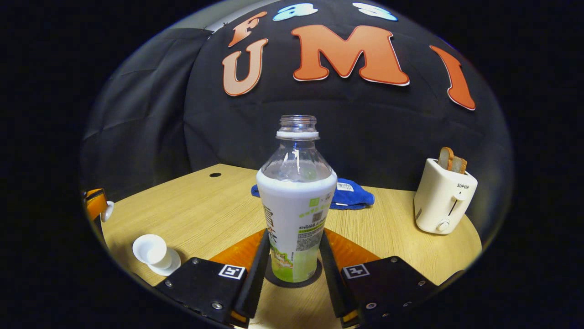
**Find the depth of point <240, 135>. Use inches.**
Depth: 25.5 inches.

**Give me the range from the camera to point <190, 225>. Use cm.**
26.5 centimetres from the camera.

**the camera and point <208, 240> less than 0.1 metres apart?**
no

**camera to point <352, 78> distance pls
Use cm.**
Maybe 37.3 centimetres.

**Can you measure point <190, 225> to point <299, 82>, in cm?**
Just about 60.5 centimetres.

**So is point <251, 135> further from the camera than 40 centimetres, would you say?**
yes

